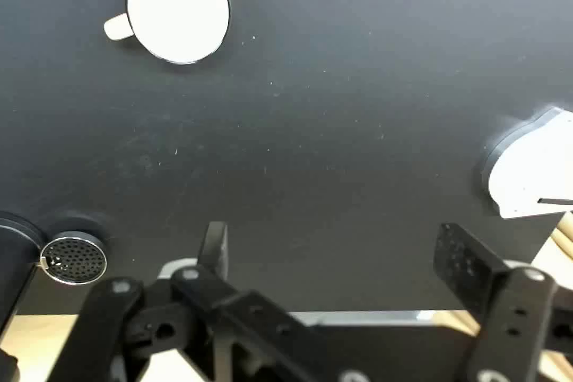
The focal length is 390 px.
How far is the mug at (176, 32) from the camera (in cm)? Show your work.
Actual size ≈ 12.0 cm
Endpoints: (104, 32), (226, 32)
Apparent size = 226 − 104 = 122 px
Distance from the camera = focal length × actual size / apparent size = 390 × 12.0 / 122 = 38.4 cm
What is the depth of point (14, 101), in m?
0.467
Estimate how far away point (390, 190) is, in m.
0.618
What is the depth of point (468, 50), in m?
0.511
